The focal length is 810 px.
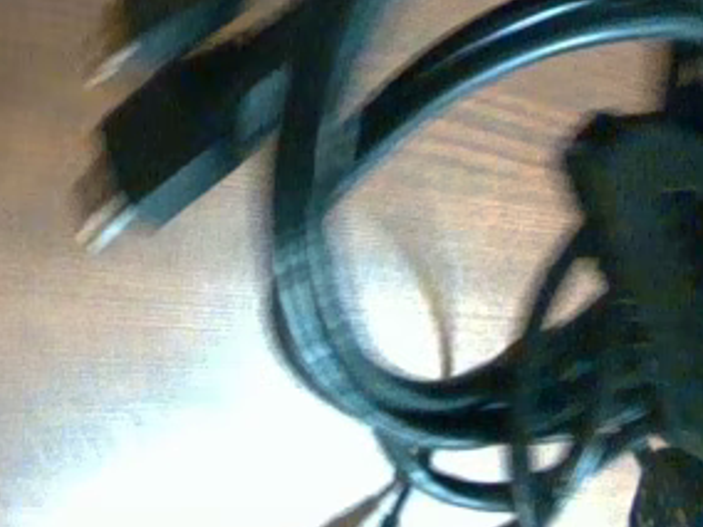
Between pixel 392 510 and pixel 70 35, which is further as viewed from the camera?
pixel 392 510

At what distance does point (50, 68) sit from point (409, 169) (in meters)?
0.156

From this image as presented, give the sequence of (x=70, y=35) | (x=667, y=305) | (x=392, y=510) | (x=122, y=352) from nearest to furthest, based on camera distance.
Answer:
(x=667, y=305) → (x=70, y=35) → (x=122, y=352) → (x=392, y=510)

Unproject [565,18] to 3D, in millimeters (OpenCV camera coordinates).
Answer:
(40, -47, 154)

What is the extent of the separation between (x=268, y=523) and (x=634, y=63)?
27.9 cm

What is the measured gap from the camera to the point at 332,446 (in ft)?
1.185

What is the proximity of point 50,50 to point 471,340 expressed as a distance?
9.24 inches

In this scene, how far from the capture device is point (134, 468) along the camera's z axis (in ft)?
1.009

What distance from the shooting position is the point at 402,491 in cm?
39.2

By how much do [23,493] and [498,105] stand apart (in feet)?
0.824

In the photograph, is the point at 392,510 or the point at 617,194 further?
the point at 392,510

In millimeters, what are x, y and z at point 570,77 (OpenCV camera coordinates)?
(101, -87, 382)

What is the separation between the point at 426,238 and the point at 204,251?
107 mm

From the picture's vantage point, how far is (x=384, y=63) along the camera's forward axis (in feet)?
1.052

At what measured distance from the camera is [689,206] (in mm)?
158

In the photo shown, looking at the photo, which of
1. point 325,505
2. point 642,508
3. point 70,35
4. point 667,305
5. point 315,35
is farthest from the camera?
point 325,505

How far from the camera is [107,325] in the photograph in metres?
0.285

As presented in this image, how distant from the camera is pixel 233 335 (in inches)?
12.44

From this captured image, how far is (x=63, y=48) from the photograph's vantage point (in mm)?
249

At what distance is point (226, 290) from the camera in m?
0.309

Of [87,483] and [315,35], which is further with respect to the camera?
[87,483]

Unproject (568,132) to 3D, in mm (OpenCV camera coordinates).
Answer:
(101, -63, 391)

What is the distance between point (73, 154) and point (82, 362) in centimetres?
7.6
